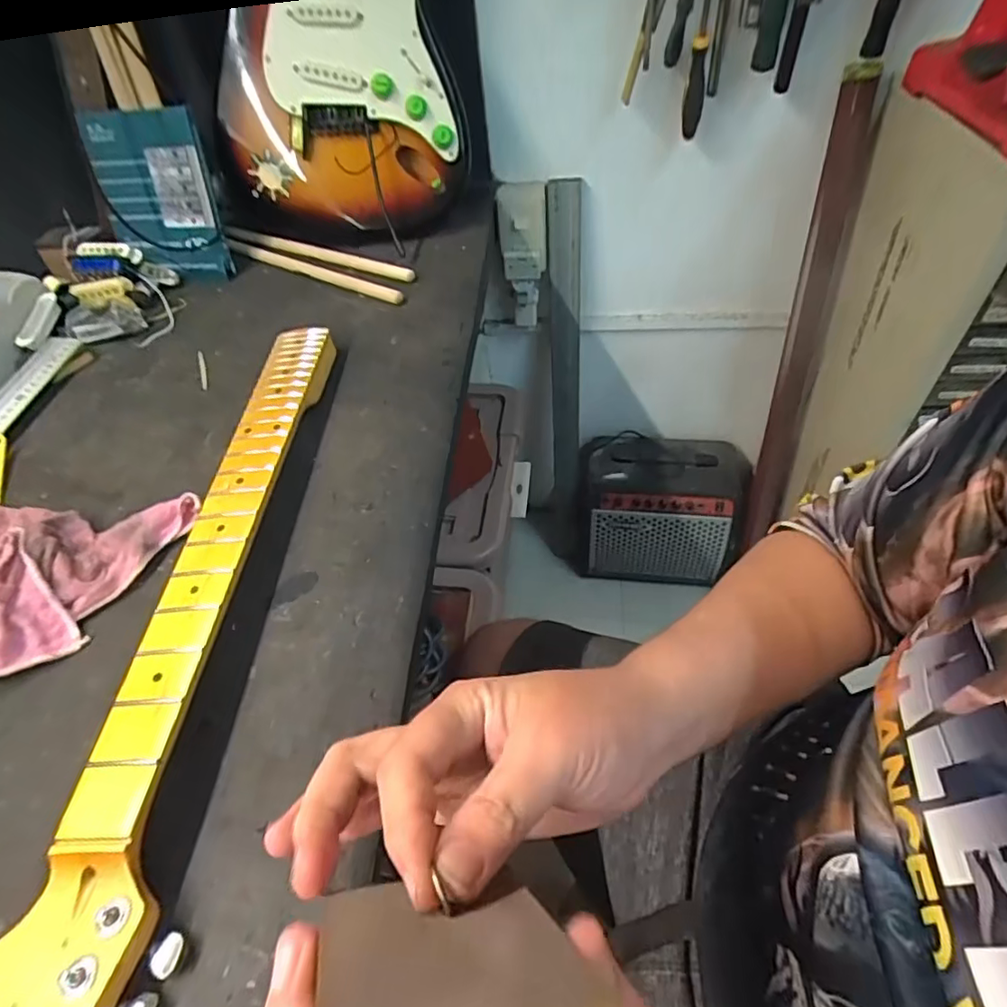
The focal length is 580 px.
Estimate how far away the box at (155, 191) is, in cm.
69.6
